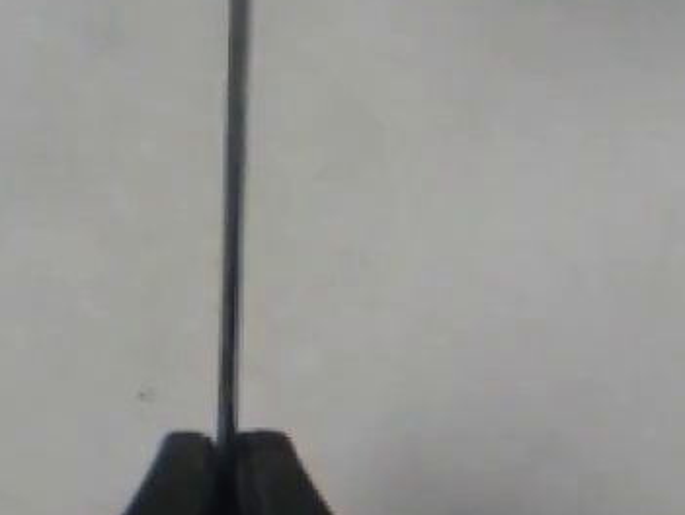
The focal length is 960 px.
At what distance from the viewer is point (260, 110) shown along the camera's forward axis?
0.159 m

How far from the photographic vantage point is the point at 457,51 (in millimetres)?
157

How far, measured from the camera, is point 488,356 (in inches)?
6.54

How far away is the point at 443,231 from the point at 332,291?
0.83 inches

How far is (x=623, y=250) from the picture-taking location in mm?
163

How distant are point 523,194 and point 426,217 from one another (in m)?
0.016

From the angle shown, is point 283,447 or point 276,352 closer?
point 283,447

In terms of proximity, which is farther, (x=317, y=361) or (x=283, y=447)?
(x=317, y=361)

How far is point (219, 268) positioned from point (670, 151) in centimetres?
7.5

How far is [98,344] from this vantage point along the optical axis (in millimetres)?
166

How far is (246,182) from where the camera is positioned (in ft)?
0.530

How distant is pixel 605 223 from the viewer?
0.162 metres

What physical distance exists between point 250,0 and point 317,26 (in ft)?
0.038

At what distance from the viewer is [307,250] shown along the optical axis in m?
0.163

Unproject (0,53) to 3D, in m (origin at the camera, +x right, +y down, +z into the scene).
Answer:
(-0.058, -0.035, 0.158)

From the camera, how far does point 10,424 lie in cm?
16.9

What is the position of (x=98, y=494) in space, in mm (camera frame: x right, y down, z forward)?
(-44, 43, 171)

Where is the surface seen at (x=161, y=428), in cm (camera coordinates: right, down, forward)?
(-3.2, 3.0, 16.9)

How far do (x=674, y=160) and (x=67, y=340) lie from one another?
10.5 centimetres
